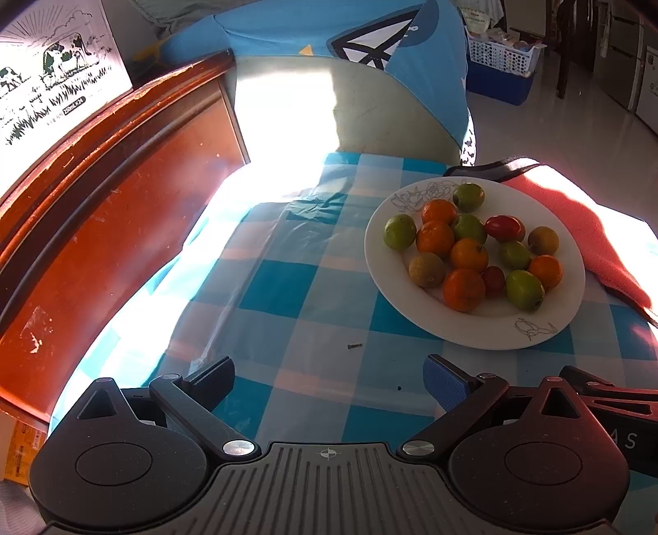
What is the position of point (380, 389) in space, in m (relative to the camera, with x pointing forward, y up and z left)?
(0.193, -0.069, -0.033)

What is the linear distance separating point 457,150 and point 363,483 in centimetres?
39.7

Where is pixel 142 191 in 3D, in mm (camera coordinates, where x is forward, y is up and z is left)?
(263, 96, 192)

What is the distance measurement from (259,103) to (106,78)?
216mm

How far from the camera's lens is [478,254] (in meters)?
0.214

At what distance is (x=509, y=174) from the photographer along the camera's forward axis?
0.940 ft

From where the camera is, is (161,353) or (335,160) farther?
(335,160)

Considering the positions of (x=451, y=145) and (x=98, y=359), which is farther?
(x=451, y=145)

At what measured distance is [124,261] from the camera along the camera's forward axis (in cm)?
25.7

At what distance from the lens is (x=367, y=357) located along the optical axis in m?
0.210

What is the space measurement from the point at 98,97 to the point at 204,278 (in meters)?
0.239

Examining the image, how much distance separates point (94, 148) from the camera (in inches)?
7.16

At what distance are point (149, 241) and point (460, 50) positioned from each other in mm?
405

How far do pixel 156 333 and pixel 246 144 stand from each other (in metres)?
0.315

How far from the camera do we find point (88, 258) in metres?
0.214

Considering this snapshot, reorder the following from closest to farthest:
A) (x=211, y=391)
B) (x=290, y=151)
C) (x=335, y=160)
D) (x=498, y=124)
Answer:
(x=211, y=391) < (x=335, y=160) < (x=290, y=151) < (x=498, y=124)

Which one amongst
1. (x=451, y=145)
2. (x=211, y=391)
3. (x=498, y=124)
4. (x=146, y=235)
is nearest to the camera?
(x=211, y=391)

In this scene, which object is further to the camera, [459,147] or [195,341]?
[459,147]

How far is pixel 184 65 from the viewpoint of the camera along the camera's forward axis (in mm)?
279

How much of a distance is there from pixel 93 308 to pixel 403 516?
0.979 feet

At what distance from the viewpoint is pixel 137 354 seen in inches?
9.41

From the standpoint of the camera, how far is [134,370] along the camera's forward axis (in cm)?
22.8

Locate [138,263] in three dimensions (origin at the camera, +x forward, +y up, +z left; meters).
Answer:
(0.276, 0.023, 0.199)
